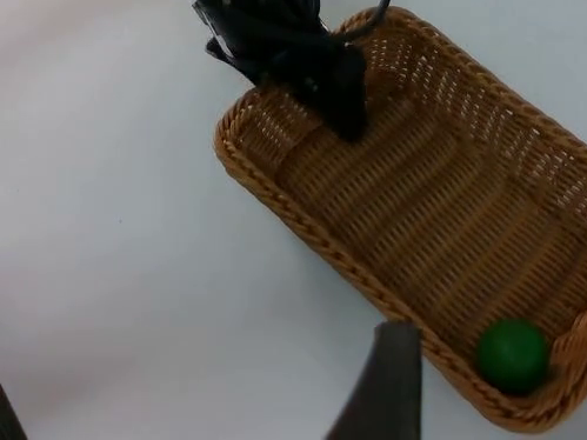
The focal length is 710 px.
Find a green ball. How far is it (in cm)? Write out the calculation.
Location: (514, 353)
Edge pixels: (512, 319), (512, 393)
Size in the image = 393 - 319 = 74 px
Actual size ~ 4.4 cm
Distance from the camera = focal length * actual size / size in the image = 710 * 4.4 / 74 = 42.2 cm
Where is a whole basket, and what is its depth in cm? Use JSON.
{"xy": [447, 217], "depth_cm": 52.7}
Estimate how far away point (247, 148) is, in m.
0.51
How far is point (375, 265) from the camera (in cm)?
50.4
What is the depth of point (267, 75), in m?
0.50
